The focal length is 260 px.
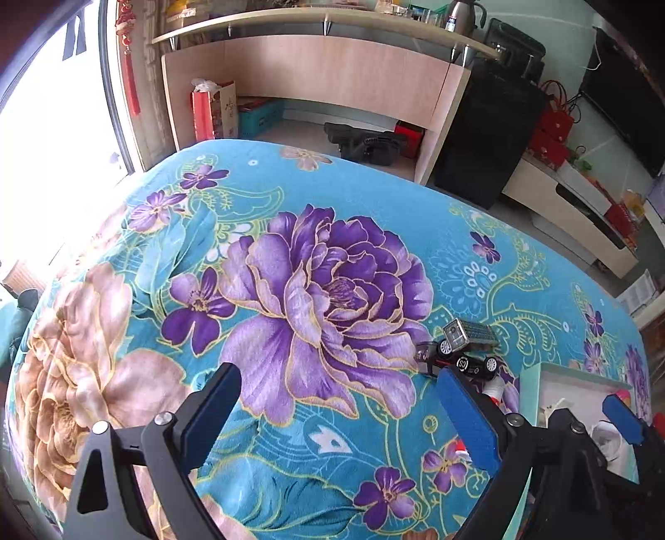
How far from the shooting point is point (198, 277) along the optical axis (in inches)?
7.80

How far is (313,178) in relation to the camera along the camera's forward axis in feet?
0.966

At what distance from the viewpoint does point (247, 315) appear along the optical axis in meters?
0.191

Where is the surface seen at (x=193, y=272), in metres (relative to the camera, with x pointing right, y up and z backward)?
(-0.127, 0.018, -0.200)

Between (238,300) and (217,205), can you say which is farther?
(217,205)

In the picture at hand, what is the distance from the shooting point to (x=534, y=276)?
0.260 m

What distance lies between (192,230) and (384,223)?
20.4 centimetres

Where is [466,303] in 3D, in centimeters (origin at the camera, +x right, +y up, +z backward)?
(12.5, -1.0, -22.5)

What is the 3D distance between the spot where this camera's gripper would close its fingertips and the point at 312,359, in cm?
5.6

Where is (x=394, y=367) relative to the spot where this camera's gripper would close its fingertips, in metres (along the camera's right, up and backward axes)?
(0.044, -0.023, -0.056)

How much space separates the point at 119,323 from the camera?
0.159 m

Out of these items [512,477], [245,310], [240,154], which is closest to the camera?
[512,477]

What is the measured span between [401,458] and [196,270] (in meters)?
0.224

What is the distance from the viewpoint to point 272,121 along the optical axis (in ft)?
4.100

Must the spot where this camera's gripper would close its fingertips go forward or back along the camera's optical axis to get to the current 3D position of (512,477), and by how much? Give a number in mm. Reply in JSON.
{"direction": "back", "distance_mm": 90}

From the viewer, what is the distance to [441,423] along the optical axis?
16.6 cm

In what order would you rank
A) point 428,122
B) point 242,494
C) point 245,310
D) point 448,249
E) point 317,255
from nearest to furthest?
point 242,494
point 245,310
point 317,255
point 448,249
point 428,122

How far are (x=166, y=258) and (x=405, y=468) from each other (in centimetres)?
27.0

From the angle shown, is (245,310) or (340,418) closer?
(340,418)

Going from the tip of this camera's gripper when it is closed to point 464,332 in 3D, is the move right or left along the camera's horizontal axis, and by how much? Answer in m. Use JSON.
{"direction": "right", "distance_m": 0.086}

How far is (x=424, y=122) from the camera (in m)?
1.013

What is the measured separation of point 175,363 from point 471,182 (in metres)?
1.292

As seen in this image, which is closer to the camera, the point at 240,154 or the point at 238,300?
the point at 238,300

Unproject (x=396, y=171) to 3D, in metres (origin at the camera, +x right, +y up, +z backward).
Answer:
(0.271, 0.560, -1.059)

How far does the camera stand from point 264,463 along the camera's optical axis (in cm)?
13.6

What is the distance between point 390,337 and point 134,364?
0.210 metres

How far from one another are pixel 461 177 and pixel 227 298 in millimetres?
1207
